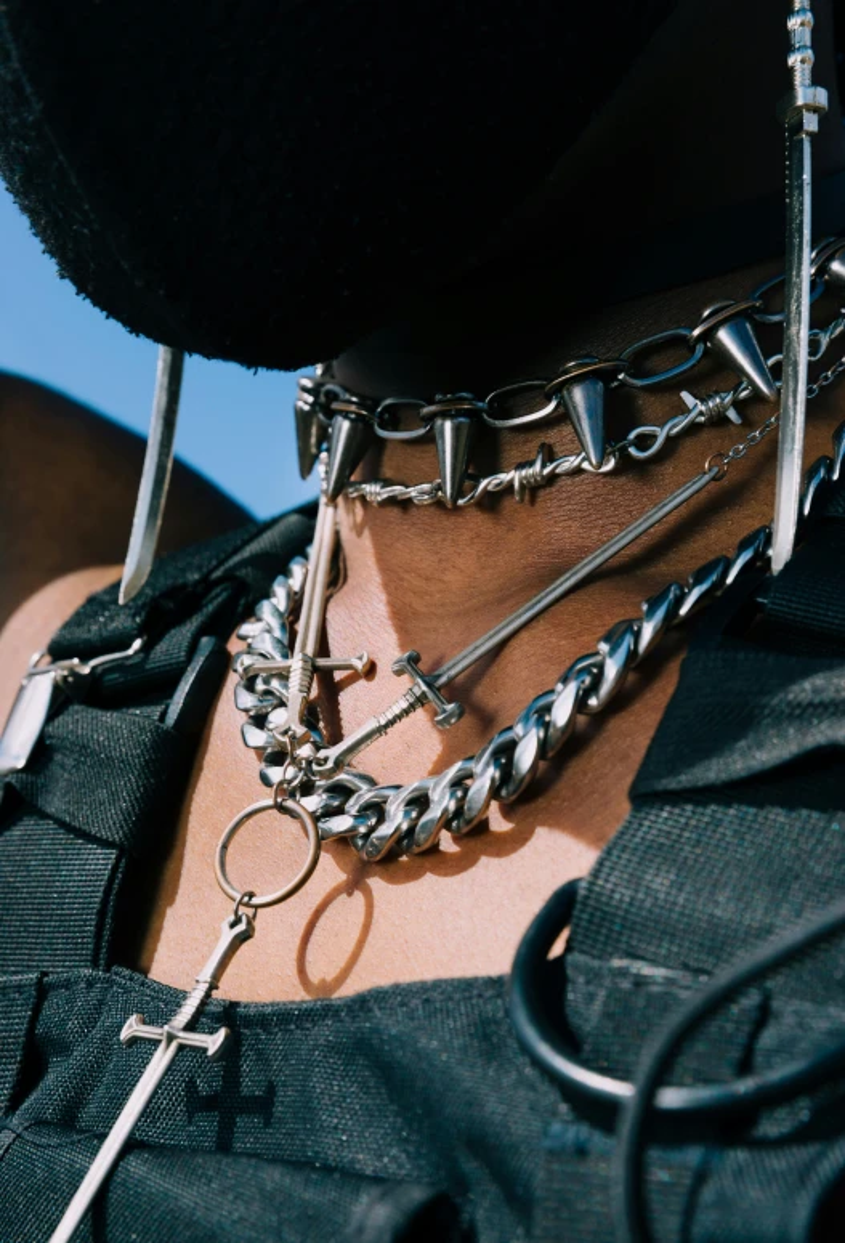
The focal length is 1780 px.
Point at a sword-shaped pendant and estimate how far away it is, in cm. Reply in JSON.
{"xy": [311, 629], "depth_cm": 45.9}
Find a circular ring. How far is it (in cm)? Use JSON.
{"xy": [303, 871], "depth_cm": 39.3}
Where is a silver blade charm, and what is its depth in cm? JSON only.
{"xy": [154, 473], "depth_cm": 50.7}
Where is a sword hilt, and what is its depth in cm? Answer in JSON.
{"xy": [175, 1036], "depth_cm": 37.2}
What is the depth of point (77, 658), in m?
0.50
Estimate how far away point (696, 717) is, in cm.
35.5
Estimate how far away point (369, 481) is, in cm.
46.8
